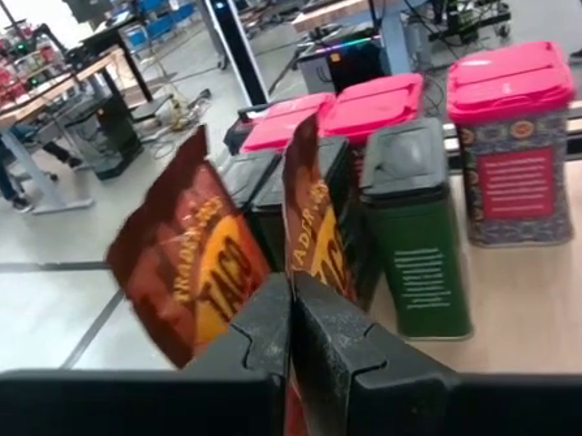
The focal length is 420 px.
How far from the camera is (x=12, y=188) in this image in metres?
3.333

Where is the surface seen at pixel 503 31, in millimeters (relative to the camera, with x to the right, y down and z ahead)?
(1374, -1216, 2865)

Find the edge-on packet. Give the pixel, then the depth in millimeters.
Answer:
(313, 233), 126 millimeters

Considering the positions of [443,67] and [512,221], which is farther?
[443,67]

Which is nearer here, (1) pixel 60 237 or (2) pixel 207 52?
(1) pixel 60 237

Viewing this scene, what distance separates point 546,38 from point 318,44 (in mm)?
1446

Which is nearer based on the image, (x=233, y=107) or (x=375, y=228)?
(x=375, y=228)

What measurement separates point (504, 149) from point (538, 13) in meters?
3.501

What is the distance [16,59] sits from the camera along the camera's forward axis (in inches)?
119.23

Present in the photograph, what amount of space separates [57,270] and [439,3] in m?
2.755

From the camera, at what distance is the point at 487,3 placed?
289.0cm

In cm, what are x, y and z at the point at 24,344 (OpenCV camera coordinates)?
(-130.3, 61.7, 192.9)

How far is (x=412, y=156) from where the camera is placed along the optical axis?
0.559 ft

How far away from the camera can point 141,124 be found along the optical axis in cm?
400.9

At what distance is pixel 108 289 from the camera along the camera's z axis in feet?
6.835

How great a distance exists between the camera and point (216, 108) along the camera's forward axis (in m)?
3.922

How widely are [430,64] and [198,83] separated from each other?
9.353ft

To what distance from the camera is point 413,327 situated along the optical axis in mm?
193
